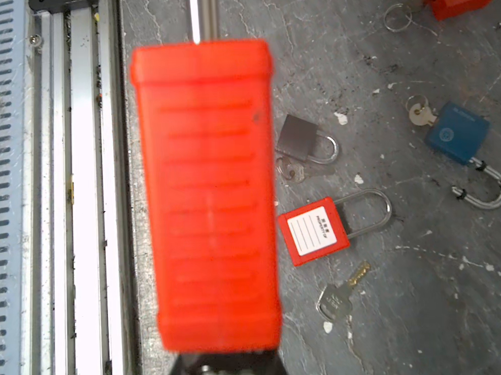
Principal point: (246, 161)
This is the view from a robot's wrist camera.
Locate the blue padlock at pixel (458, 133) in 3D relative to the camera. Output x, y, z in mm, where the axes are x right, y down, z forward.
(182, -26, 271)
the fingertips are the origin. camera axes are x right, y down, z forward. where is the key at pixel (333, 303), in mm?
(82, 49, 172)
